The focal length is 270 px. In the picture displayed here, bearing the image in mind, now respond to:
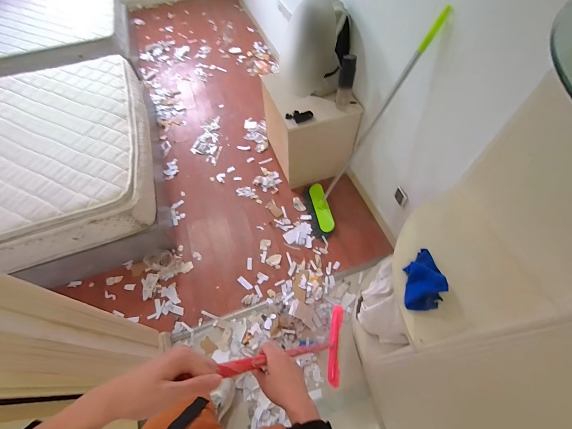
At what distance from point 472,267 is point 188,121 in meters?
2.352

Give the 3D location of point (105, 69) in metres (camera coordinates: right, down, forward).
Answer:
(-1.337, -1.073, 1.967)

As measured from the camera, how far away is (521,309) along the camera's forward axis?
76.6 centimetres

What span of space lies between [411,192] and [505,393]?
1.086 metres

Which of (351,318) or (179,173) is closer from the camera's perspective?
(351,318)

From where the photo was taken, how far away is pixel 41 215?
1291 mm

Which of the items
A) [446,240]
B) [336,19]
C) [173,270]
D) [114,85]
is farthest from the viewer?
[114,85]

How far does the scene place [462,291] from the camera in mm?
960

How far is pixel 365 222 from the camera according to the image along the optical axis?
1.747 meters

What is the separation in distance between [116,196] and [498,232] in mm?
1623

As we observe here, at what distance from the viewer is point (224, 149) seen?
216.9 cm

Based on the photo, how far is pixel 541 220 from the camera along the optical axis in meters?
0.744

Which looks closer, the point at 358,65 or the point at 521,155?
the point at 521,155

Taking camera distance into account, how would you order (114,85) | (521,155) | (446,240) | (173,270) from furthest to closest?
(114,85)
(173,270)
(446,240)
(521,155)

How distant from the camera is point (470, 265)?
0.953m

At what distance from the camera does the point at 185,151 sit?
217.6 cm

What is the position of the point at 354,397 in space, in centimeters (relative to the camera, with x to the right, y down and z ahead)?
(32.1, 86.1, 125.2)

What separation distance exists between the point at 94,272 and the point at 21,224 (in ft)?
1.611

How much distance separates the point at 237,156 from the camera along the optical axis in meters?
2.124

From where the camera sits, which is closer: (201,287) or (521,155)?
(521,155)

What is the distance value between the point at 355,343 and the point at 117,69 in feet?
7.760

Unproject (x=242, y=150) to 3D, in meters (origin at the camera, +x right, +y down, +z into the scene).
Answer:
(-0.353, -0.515, 2.153)

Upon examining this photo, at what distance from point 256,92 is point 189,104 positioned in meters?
0.645
